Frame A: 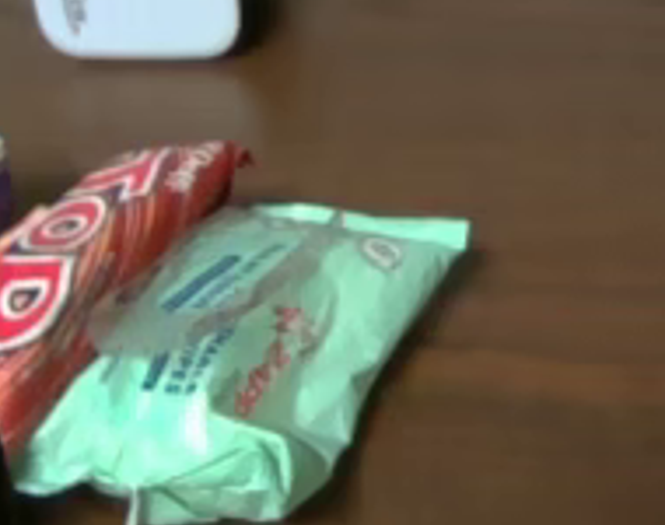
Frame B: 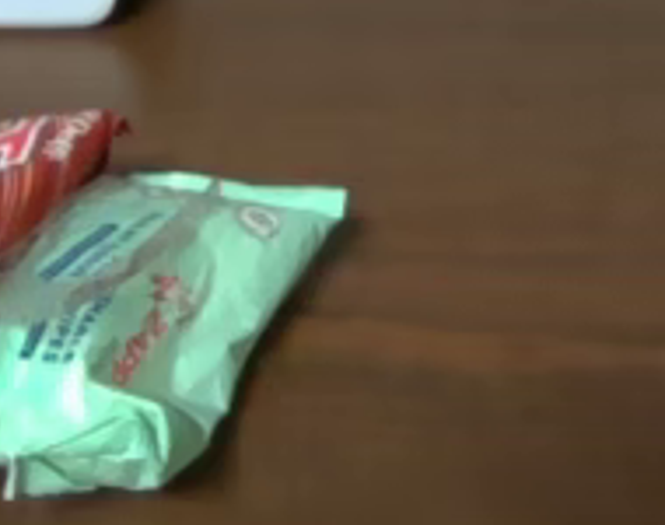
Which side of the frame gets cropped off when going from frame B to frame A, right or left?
right
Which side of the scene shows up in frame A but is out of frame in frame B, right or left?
left
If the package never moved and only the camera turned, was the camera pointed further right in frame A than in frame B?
no
